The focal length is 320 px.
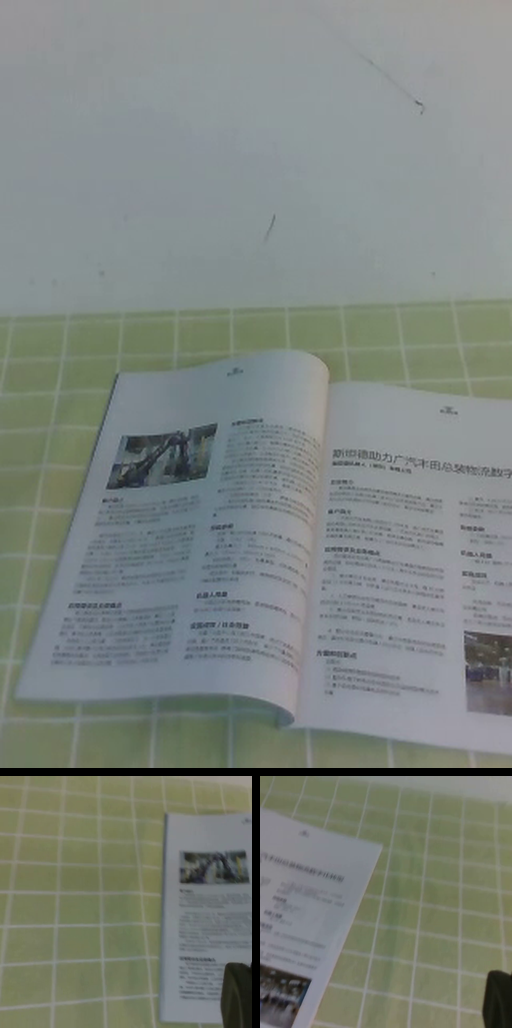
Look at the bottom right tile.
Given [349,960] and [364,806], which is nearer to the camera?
[349,960]

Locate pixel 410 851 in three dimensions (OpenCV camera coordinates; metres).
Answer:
(0.034, -0.070, 0.441)

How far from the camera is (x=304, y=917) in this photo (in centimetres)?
36.9

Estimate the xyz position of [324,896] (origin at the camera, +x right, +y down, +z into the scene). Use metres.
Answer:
(-0.075, -0.006, 0.386)

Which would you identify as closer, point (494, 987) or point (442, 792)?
point (494, 987)

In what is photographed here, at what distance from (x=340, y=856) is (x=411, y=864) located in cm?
9.5

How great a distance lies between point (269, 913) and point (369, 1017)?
0.164 meters

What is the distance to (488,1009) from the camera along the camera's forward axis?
0.114 m

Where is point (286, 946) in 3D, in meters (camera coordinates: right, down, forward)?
(-0.109, 0.048, 0.348)

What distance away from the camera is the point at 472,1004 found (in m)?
0.329

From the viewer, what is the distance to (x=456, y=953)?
0.359 meters

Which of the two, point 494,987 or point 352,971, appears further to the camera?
point 352,971

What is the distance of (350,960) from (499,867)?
0.787ft

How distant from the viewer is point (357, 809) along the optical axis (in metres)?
0.479

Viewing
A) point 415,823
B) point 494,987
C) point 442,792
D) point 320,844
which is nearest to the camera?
point 494,987

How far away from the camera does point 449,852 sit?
1.459ft

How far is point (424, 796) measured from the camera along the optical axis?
50.7cm

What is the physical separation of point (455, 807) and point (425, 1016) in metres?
0.322

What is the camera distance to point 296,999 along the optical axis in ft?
1.042

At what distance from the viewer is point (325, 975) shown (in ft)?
1.093

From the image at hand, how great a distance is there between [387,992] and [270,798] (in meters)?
0.333

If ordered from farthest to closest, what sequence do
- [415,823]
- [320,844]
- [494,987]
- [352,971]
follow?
[415,823]
[320,844]
[352,971]
[494,987]

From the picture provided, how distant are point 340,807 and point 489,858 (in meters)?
0.228
